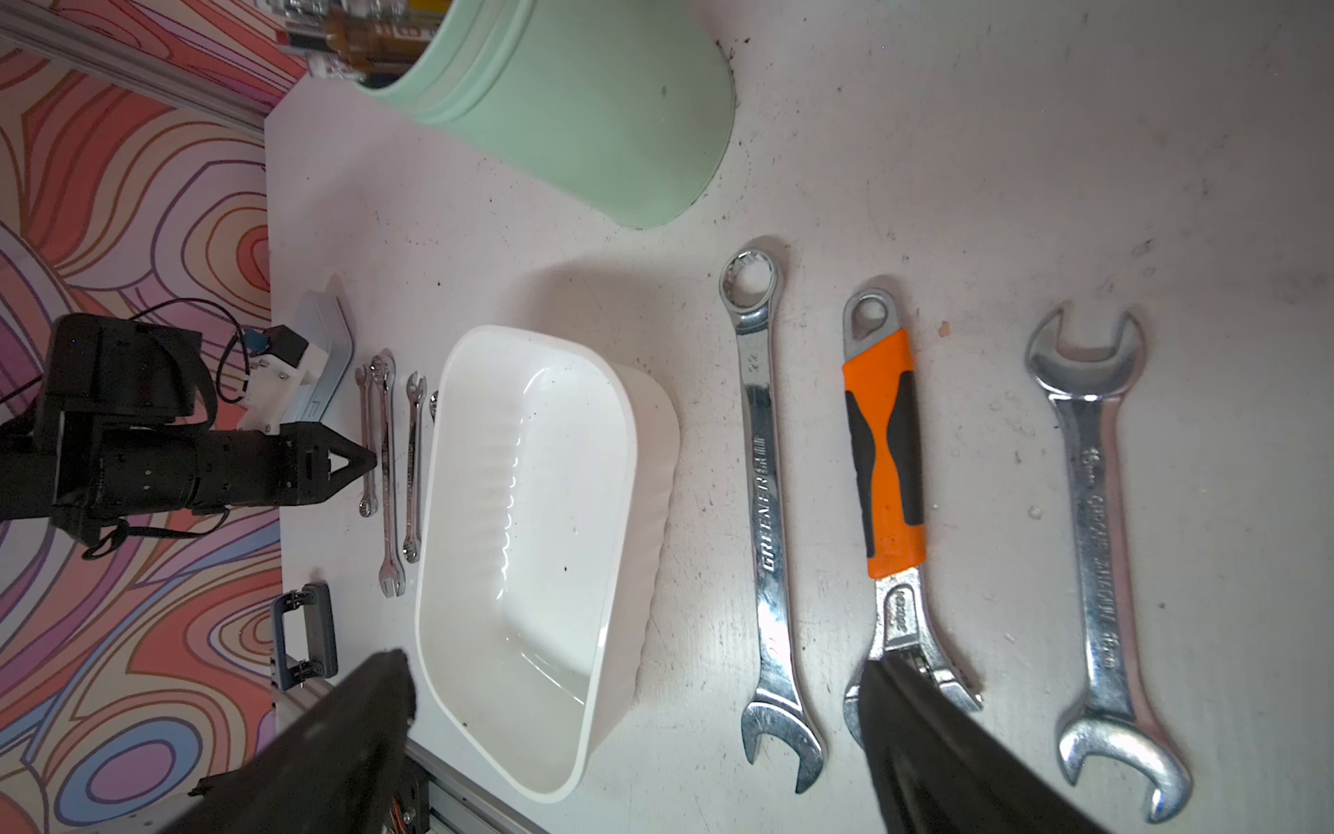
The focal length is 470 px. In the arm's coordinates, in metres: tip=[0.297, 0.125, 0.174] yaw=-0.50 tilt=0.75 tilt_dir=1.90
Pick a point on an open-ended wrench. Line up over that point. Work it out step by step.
Open-ended wrench: at (775, 714)
Spot straight below the gripper: (839, 532)
Offset right in the picture ~ -0.031 m
Offset up in the picture ~ -0.093 m
Picture right, in the arm's axes = (cos(yaw), sin(yaw)) = (cos(-0.50), sin(-0.50)) = (0.878, -0.479)
Picture up, in the arm's axes = (-sin(yaw), cos(yaw)) = (0.479, 0.878)
Move = offset right * picture right + offset up * picture up = -0.031 * (0.878, -0.479) + (-0.093) * (0.479, 0.878) = (-0.072, -0.067) m
Goal = tip + move = (0.297, 0.125) + (-0.072, -0.067) = (0.225, 0.058) m
Length of the move = sqrt((-0.072)**2 + (-0.067)**2) = 0.098 m
Already lined up (within 0.02 m)? 0.098 >= 0.02, so no
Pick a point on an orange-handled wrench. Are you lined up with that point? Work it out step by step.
Orange-handled wrench: at (877, 380)
Spot straight below the gripper: (839, 532)
Offset right in the picture ~ 0.019 m
Offset up in the picture ~ 0.070 m
Picture right, in the arm's axes = (cos(yaw), sin(yaw)) = (cos(-0.50), sin(-0.50)) = (0.878, -0.479)
Picture up, in the arm's axes = (-sin(yaw), cos(yaw)) = (0.479, 0.878)
Move = offset right * picture right + offset up * picture up = 0.019 * (0.878, -0.479) + 0.070 * (0.479, 0.878) = (0.050, 0.052) m
Goal = tip + move = (0.297, 0.125) + (0.050, 0.052) = (0.347, 0.177) m
Length of the move = sqrt(0.050**2 + 0.052**2) = 0.072 m
Lined up (within 0.02 m)? 0.072 >= 0.02, so no
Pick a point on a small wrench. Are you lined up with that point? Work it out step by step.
Small wrench: at (414, 380)
Spot straight below the gripper: (839, 532)
Offset right in the picture ~ -0.386 m
Offset up in the picture ~ 0.087 m
Picture right, in the arm's axes = (cos(yaw), sin(yaw)) = (cos(-0.50), sin(-0.50)) = (0.878, -0.479)
Picture up, in the arm's axes = (-sin(yaw), cos(yaw)) = (0.479, 0.878)
Move = offset right * picture right + offset up * picture up = -0.386 * (0.878, -0.479) + 0.087 * (0.479, 0.878) = (-0.297, 0.261) m
Goal = tip + move = (0.297, 0.125) + (-0.297, 0.261) = (0.000, 0.386) m
Length of the move = sqrt((-0.297)**2 + 0.261**2) = 0.395 m
Lined up (within 0.02 m)? 0.395 >= 0.02, so no
